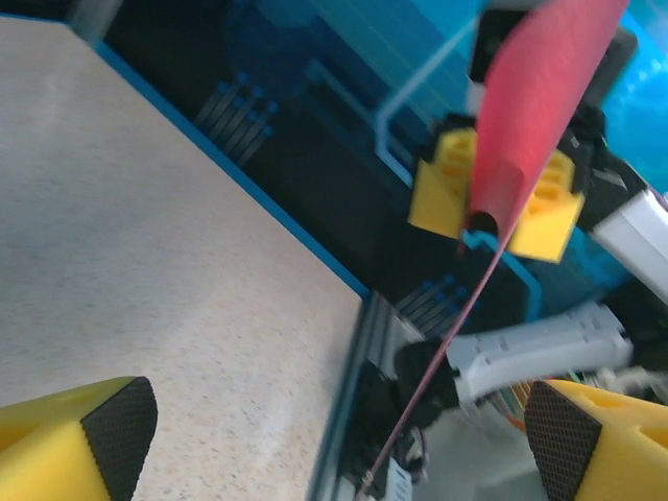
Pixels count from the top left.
1. Tell me the distance from the viewpoint to the spot at pixel <492, 354>.
(A) 470 millimeters (B) 276 millimeters
(A)
2. How far from the camera would you say the spot at pixel <121, 162> is?
(A) 554 millimeters (B) 268 millimeters
(A)
3. Guess how far the spot at pixel <139, 176> is from the lens.
(A) 1080 millimeters (B) 2085 millimeters (C) 559 millimeters (D) 4027 millimeters
(C)
4. How far back from the lens is the spot at pixel <443, 483>?
(A) 585 millimeters (B) 920 millimeters (C) 2277 millimeters (D) 1447 millimeters
(A)
5. Which is nearest the camera out of the spot at pixel <40, 239> and the spot at pixel <271, 169>?
(A) the spot at pixel <40, 239> (B) the spot at pixel <271, 169>
(A)
6. Tell me how far it is between the spot at pixel <271, 169> and the spot at pixel <139, 176>.
(A) 416 millimeters (B) 277 millimeters
(B)
7. What's the range from the camera to the spot at pixel <650, 110>?
(A) 1154 millimeters (B) 584 millimeters (C) 2282 millimeters
(B)
